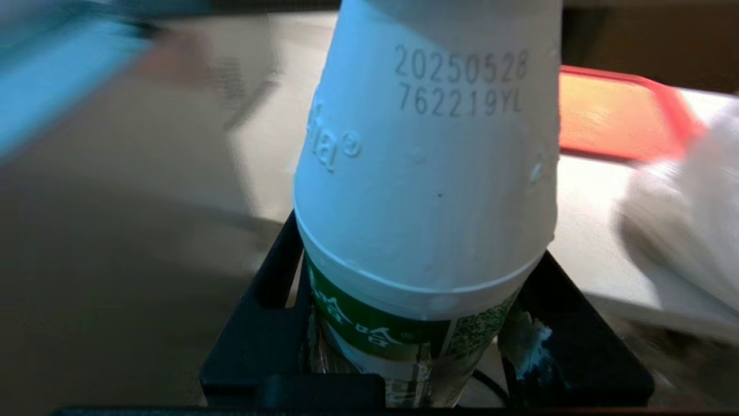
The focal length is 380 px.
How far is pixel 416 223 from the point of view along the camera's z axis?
0.205ft

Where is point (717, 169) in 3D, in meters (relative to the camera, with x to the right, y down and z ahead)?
(0.437, -0.053, 0.475)

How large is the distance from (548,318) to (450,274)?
3.1cm

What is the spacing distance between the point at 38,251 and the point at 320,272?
0.19 meters

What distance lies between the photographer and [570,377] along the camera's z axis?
70 mm

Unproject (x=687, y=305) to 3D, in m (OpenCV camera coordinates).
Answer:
(0.399, 0.120, 0.473)

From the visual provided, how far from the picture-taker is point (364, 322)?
78mm

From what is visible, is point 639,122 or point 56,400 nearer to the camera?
point 56,400

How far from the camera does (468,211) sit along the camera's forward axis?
0.06m

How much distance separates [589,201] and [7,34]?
667 millimetres

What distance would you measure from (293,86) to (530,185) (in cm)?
80.3

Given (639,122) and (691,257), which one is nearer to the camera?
(691,257)

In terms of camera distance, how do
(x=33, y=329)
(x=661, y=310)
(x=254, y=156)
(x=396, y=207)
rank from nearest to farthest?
(x=396, y=207)
(x=33, y=329)
(x=661, y=310)
(x=254, y=156)

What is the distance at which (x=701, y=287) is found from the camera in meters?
0.48

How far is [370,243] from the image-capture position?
2.61 inches

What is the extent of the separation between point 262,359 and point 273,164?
2.001ft

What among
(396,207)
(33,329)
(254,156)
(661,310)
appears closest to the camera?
(396,207)

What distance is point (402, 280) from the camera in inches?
2.62

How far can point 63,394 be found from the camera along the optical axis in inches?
8.28

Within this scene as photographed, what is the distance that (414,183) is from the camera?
6.1 centimetres

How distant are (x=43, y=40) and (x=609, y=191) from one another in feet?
2.27

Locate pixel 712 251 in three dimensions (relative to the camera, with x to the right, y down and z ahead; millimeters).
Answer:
(429, 51, 472)

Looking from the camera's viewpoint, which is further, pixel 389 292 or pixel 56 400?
pixel 56 400
